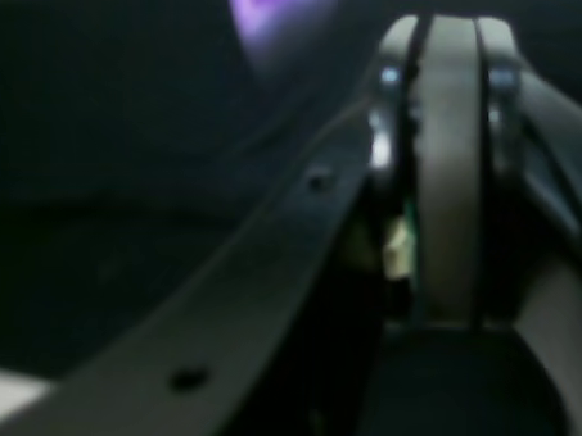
[INFO] depth of the spot at pixel column 242, row 294: 7.4 centimetres
[INFO] the spot at pixel column 184, row 412 camera distance: 6.0 centimetres
[INFO] the spot at pixel column 172, row 359 z-depth: 6.7 centimetres
[INFO] the spot at pixel column 312, row 234 distance from viewpoint: 8.1 centimetres
